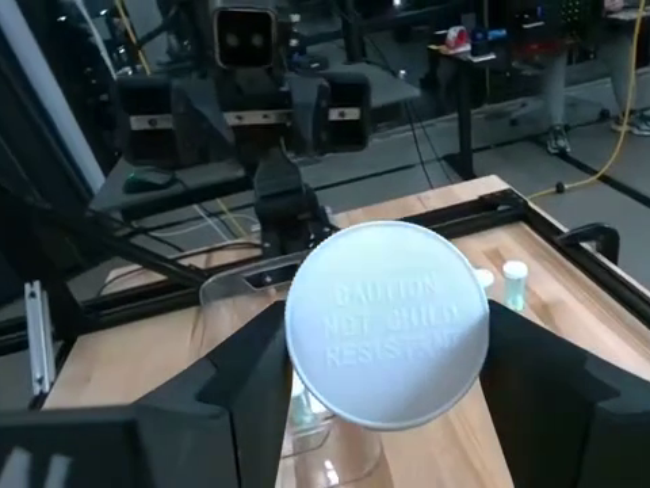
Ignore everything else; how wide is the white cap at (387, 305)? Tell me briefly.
The white cap at (387, 305) is roughly 43 mm across.
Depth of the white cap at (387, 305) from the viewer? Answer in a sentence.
The photo places the white cap at (387, 305) at a depth of 93 mm.
